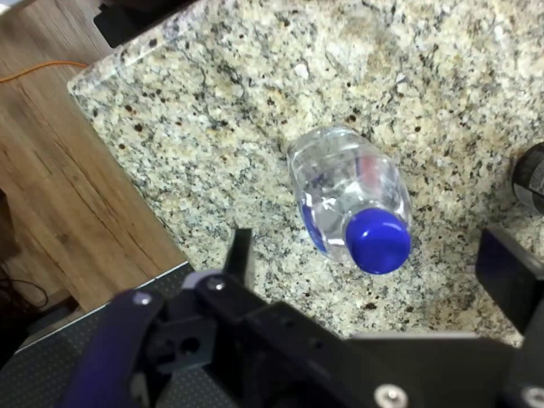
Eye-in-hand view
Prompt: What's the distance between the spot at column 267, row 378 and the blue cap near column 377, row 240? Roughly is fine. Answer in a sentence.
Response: The segment joining the spot at column 267, row 378 and the blue cap near column 377, row 240 has a length of 11cm.

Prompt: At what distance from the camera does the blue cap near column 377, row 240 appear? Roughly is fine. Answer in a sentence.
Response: The z-distance from the camera to the blue cap near column 377, row 240 is 20cm.

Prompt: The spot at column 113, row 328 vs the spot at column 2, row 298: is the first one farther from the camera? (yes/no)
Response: no

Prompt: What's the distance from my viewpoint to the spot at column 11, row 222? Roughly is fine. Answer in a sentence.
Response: The z-distance from the camera to the spot at column 11, row 222 is 129cm.

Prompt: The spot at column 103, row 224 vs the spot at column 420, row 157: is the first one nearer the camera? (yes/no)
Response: no

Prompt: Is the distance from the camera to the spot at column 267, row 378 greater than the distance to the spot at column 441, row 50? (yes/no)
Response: no

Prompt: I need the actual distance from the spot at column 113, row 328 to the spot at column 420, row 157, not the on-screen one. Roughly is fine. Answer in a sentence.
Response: Going straight from the spot at column 113, row 328 to the spot at column 420, row 157 covers 33cm.

